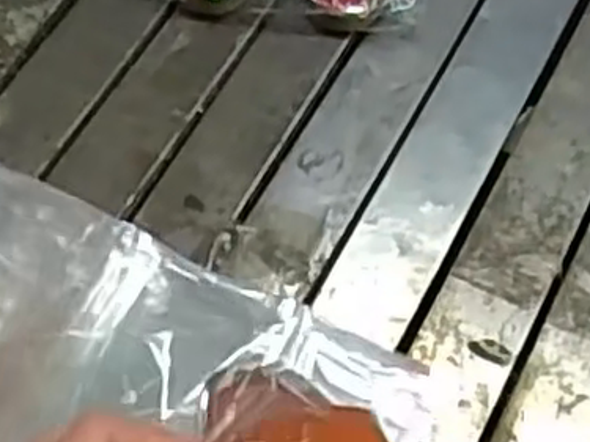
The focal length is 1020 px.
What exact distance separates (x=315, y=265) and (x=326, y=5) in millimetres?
187

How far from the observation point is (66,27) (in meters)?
0.741

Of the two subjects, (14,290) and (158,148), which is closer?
(14,290)

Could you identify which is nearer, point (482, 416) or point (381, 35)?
point (482, 416)

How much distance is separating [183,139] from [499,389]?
0.266 m

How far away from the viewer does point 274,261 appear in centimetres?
65.7

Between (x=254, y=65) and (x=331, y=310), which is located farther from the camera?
(x=254, y=65)

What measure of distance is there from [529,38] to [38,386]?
408 mm

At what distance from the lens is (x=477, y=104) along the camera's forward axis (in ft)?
2.314

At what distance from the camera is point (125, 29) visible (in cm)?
73.9

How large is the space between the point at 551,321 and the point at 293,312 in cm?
16.8

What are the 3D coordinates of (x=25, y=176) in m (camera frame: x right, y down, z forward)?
(-0.170, -0.028, 0.648)

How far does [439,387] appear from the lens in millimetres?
628

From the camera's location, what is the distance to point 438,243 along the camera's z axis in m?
0.668

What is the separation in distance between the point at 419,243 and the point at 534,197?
86mm

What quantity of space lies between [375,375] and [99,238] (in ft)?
0.610

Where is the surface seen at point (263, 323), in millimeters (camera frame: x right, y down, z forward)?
(-18, 60, 606)

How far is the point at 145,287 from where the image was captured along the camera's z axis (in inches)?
24.07

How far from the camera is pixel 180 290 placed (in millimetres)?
614

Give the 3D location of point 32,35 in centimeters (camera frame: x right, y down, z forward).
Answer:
(-19.0, -13.4, 73.6)

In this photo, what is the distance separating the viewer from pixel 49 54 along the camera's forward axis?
2.403 ft
